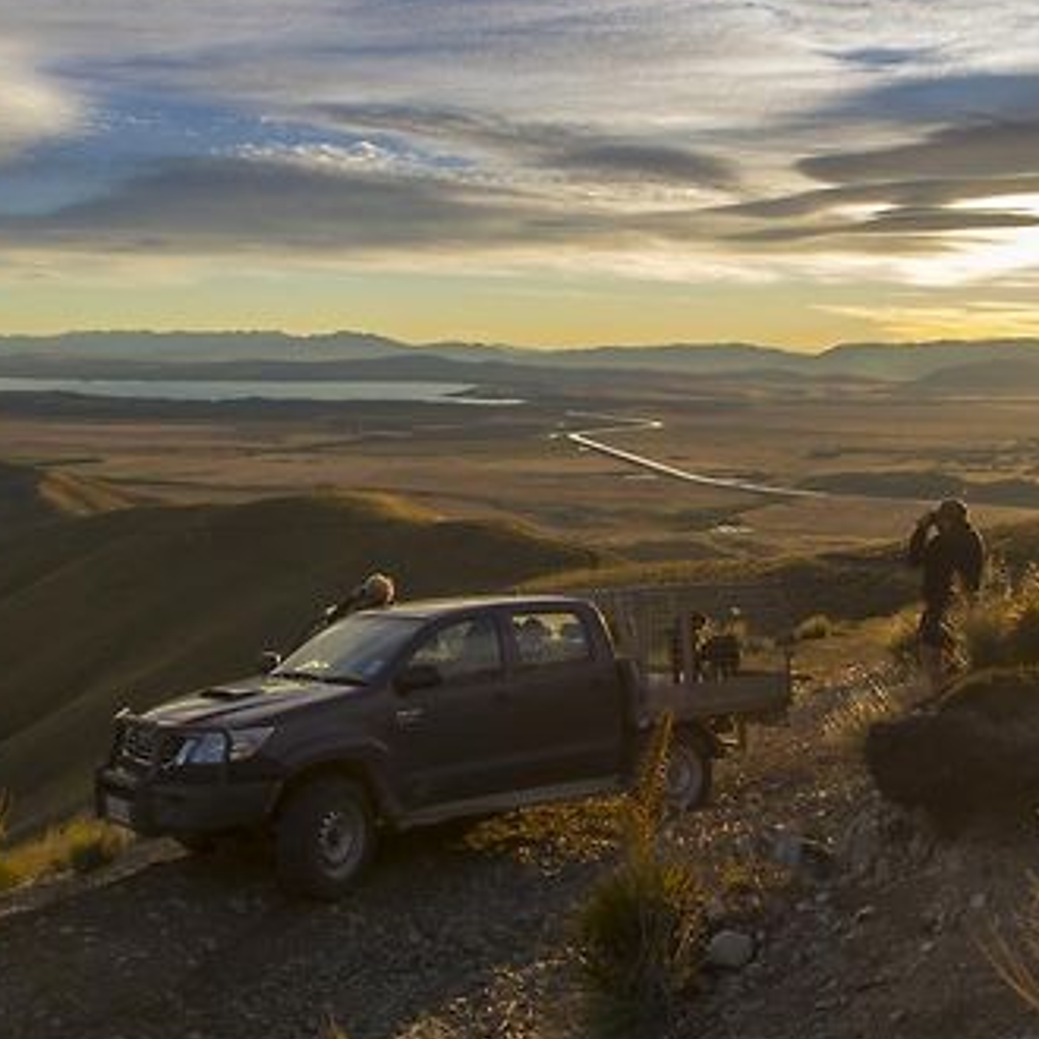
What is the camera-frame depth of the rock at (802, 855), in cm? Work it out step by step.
Opposite edges: (769, 845), (835, 869)
True size parallel to the image plane: about 38.9 cm
Size in the image = sqrt((835 - 769)^2 + (869 - 845)^2) = 70 px
Focal length: about 1700 px
Depth = focal length * true size / size in the image = 1700 * 38.9 / 70 = 944.7 cm
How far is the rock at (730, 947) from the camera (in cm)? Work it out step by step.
Opposite edges: (704, 950), (755, 950)
True size parallel to the image plane: about 25.4 cm
Size in the image = 755 - 704 = 51 px
Depth = focal length * true size / size in the image = 1700 * 25.4 / 51 = 846.7 cm
